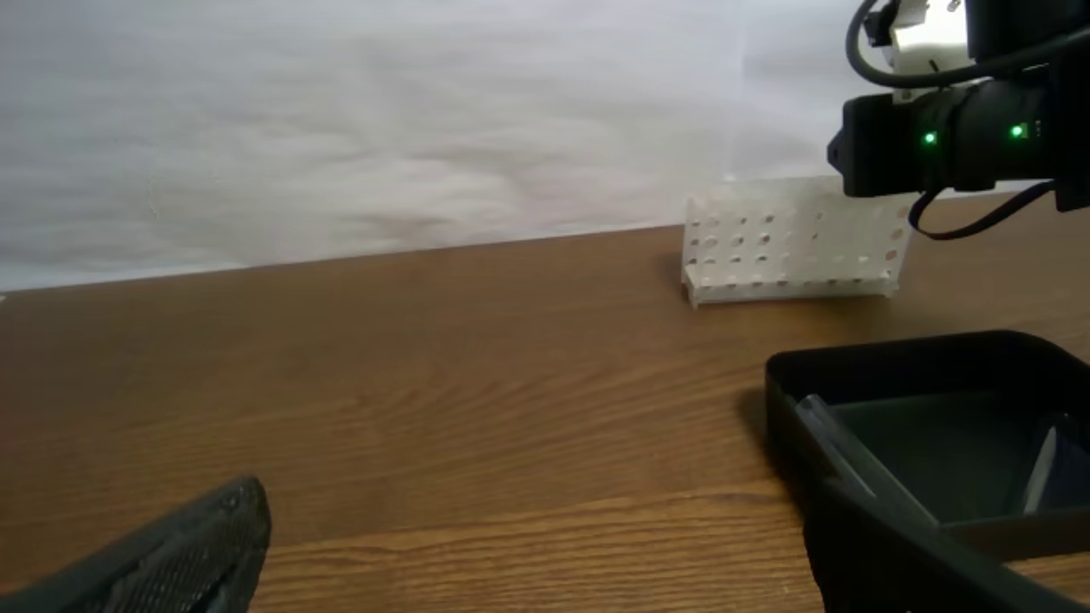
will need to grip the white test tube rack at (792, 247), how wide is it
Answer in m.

0.107 m

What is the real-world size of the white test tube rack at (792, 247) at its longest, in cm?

19.0 cm

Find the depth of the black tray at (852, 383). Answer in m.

0.354 m

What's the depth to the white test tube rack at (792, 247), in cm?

46.6 cm

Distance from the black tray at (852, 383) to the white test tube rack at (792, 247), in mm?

151 mm

